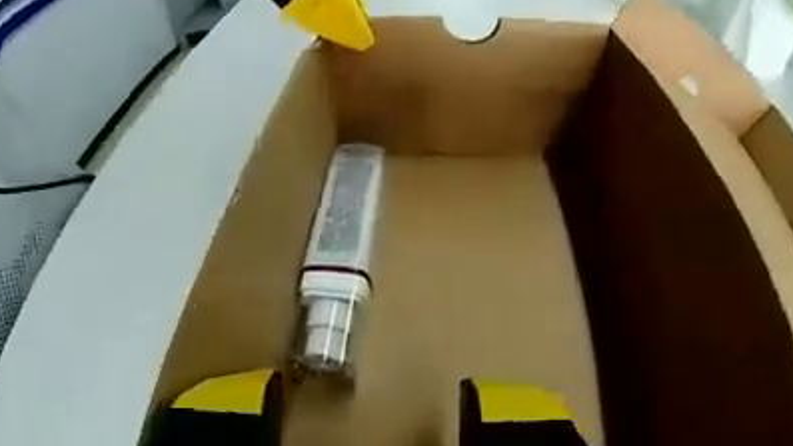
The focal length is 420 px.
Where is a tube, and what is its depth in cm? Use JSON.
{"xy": [338, 259], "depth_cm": 17.2}
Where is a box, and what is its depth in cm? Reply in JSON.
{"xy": [614, 233], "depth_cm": 17.9}
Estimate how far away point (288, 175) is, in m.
0.160
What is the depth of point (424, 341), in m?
0.170
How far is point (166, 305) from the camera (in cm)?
19.3
